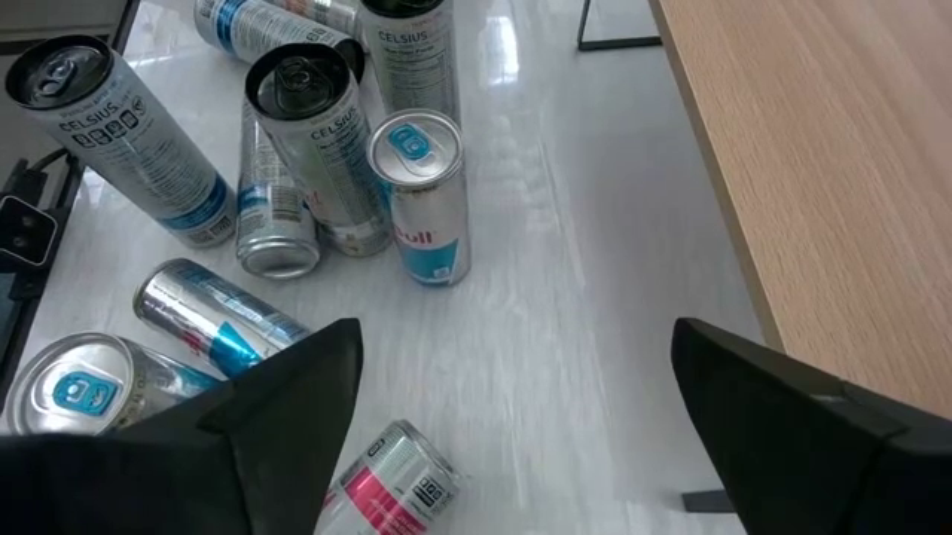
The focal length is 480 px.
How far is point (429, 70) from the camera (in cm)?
30.3
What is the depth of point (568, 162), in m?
0.414
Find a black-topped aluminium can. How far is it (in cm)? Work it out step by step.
Location: (299, 82)
Edges: (291, 169), (368, 128)
Span in the image = sqrt((368 - 291)^2 + (169 - 128)^2) = 87 px
True span ≈ 4.9 cm
Depth = focal length * true span / span in the image = 480 * 4.9 / 87 = 27.0 cm
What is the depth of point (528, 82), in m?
0.456
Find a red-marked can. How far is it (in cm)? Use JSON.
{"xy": [391, 495], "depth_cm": 25.0}
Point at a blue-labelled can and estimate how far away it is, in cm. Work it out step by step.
Location: (232, 329)
Edges: (196, 355), (238, 288)
Span in the image = sqrt((238 - 196)^2 + (355 - 288)^2) = 79 px
True span ≈ 4.9 cm
Depth = focal length * true span / span in the image = 480 * 4.9 / 79 = 29.8 cm
